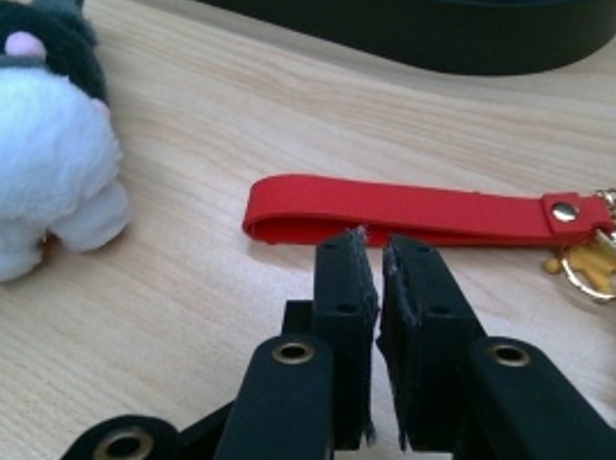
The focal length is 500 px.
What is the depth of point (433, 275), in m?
0.084
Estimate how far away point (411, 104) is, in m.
0.195
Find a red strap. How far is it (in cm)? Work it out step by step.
Pixel: (305, 207)
Opposite edges: (248, 208), (608, 212)
Apparent span = √((608 − 248)² + (212 − 208)²) = 360 px
Actual span ≈ 10.5 cm
Distance = focal length × actual span / apparent span = 500 × 10.5 / 360 = 14.6 cm
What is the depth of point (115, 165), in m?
0.144
